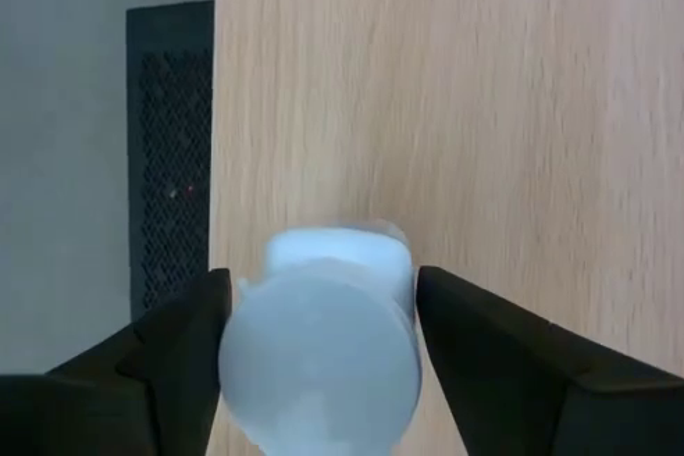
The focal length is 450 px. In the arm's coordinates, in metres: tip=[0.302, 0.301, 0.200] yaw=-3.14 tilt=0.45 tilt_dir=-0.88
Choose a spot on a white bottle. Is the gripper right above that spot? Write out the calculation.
White bottle: at (320, 338)
Where the gripper would land: (323, 289)
Gap right in the picture: about 0.006 m
Gap up in the picture: about -0.004 m
Picture right, in the arm's axes = (cos(yaw), sin(yaw)) = (cos(-3.14), sin(-3.14)) = (-1.000, -0.002)
Picture up, in the arm's axes = (-sin(yaw), cos(yaw)) = (0.002, -1.000)
Move = gap right * picture right + gap up * picture up = 0.006 * (-1.000, -0.002) + (-0.004) * (0.002, -1.000) = (-0.006, 0.004) m
Target = tip + move = (0.302, 0.301) + (-0.006, 0.004) = (0.296, 0.305) m
Distance to move = sqrt((-0.006)^2 + 0.004^2) = 0.007 m
Lined up (within 0.02 m)? 0.007 < 0.02, so yes
